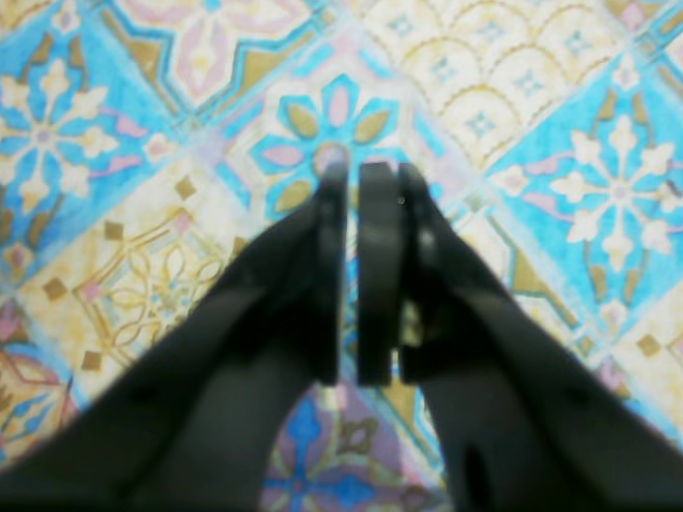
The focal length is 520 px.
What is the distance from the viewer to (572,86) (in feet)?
0.710

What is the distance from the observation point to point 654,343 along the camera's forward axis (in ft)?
0.687

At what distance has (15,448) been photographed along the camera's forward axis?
0.715 ft

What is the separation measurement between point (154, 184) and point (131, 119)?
0.099ft

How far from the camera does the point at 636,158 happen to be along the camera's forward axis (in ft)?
0.701

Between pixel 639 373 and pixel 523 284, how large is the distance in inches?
2.35

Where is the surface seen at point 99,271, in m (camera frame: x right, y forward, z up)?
(-0.099, 0.220, -0.006)

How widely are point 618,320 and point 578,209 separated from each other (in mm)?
49

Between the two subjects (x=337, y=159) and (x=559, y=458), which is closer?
(x=559, y=458)

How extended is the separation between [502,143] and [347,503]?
161 mm

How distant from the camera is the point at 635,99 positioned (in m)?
0.215

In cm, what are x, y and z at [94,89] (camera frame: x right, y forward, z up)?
(-10.6, 22.5, 7.2)

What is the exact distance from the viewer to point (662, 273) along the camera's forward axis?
0.692 feet

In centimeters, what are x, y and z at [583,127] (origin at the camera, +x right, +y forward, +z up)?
(10.5, 21.5, 5.6)

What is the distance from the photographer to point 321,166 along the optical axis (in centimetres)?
21.8

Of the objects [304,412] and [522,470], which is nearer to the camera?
[522,470]

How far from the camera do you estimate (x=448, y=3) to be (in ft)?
0.724

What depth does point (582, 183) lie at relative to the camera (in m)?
0.214

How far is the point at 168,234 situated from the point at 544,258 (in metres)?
0.157

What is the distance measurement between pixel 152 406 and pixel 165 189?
0.564 ft

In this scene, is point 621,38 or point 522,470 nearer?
point 522,470
